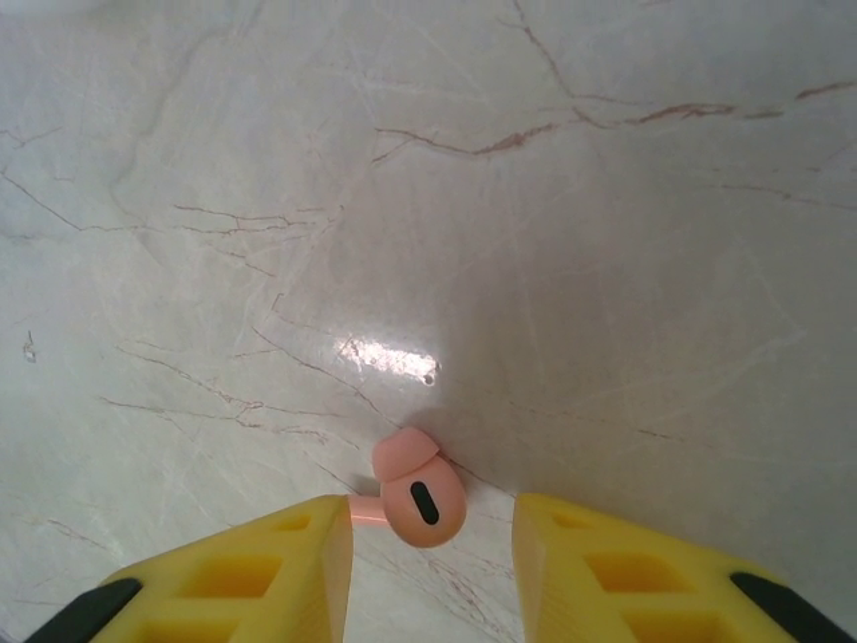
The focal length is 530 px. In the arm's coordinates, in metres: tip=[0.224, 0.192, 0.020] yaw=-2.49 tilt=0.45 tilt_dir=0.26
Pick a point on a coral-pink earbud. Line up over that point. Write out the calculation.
Coral-pink earbud: pixel (421, 503)
Where the gripper would land: (435, 514)
Error right in the image ≈ -0.002 m
Error up in the image ≈ 0.002 m
Image right, in the arm's axes = (cos(yaw), sin(yaw)) = (cos(-2.49), sin(-2.49)) = (-0.795, -0.606)
Image up, in the arm's axes = (-sin(yaw), cos(yaw)) = (0.606, -0.795)
Move = error right × image right + error up × image up = -0.002 × (-0.795, -0.606) + 0.002 × (0.606, -0.795) = (0.003, 0.000) m
Target = tip + move = (0.224, 0.192) + (0.003, 0.000) = (0.227, 0.192) m
Length of the move = √(0.003² + 0.000²) = 0.003 m
Already lined up (within 0.02 m)? 0.003 < 0.02, so yes
